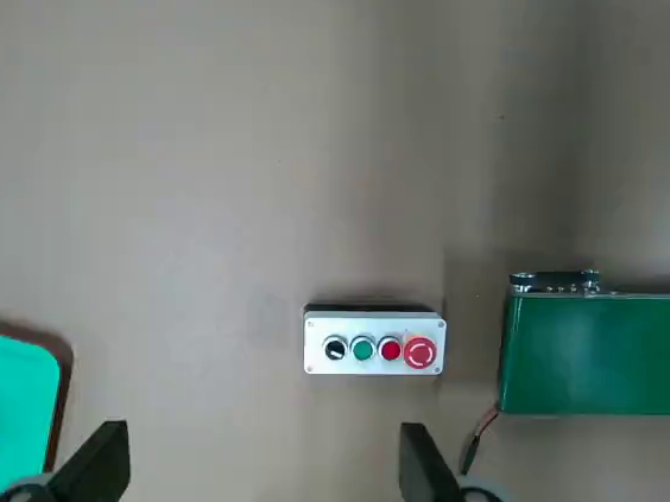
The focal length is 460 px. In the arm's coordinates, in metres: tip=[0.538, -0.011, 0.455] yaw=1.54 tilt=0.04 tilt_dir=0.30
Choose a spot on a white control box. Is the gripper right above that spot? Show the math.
White control box: pixel (346, 342)
Spot straight below the gripper: (286, 262)
Error right in the picture ≈ 0.072 m
Error up in the picture ≈ -0.089 m
Picture right, in the arm's axes = (cos(yaw), sin(yaw)) = (cos(1.54), sin(1.54)) = (0.031, 1.000)
Picture up, in the arm's axes = (-sin(yaw), cos(yaw)) = (-1.000, 0.031)
Move = error right × picture right + error up × picture up = 0.072 × (0.031, 1.000) + (-0.089) × (-1.000, 0.031) = (0.091, 0.069) m
Goal = tip + move = (0.538, -0.011) + (0.091, 0.069) = (0.629, 0.058) m
Length of the move = √(0.091² + 0.069²) = 0.114 m
Lined up (within 0.02 m)? 0.114 ≥ 0.02, so no
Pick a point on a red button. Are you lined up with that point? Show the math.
Red button: pixel (421, 351)
Spot straight below the gripper: (286, 262)
Error right in the picture ≈ 0.158 m
Error up in the picture ≈ -0.097 m
Picture right, in the arm's axes = (cos(yaw), sin(yaw)) = (cos(1.54), sin(1.54)) = (0.031, 1.000)
Picture up, in the arm's axes = (-sin(yaw), cos(yaw)) = (-1.000, 0.031)
Move = error right × picture right + error up × picture up = 0.158 × (0.031, 1.000) + (-0.097) × (-1.000, 0.031) = (0.102, 0.155) m
Goal = tip + move = (0.538, -0.011) + (0.102, 0.155) = (0.640, 0.144) m
Length of the move = √(0.102² + 0.155²) = 0.186 m
Lined up (within 0.02 m)? 0.186 ≥ 0.02, so no
